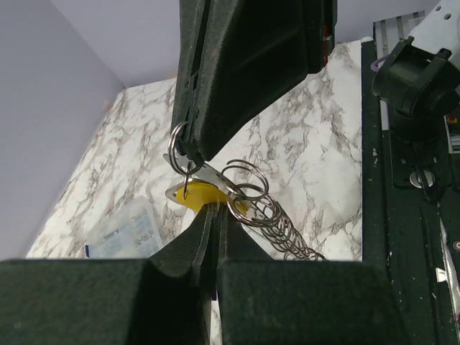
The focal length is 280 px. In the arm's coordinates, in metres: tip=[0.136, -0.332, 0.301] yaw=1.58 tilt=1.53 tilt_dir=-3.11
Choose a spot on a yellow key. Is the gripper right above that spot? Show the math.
Yellow key: at (192, 195)
Spot straight below the gripper: (219, 211)
Error right in the picture ≈ -0.004 m
Error up in the picture ≈ -0.001 m
Picture right, in the arm's axes = (cos(yaw), sin(yaw)) = (cos(1.58), sin(1.58)) = (-0.009, 1.000)
Picture up, in the arm's axes = (-sin(yaw), cos(yaw)) = (-1.000, -0.009)
Move = error right * picture right + error up * picture up = -0.004 * (-0.009, 1.000) + (-0.001) * (-1.000, -0.009) = (0.001, -0.004) m
Goal = tip + move = (0.136, -0.332) + (0.001, -0.004) = (0.137, -0.336) m
Distance to move = sqrt(0.001^2 + (-0.004)^2) = 0.004 m
Lined up (within 0.02 m)? 0.004 < 0.02, so yes
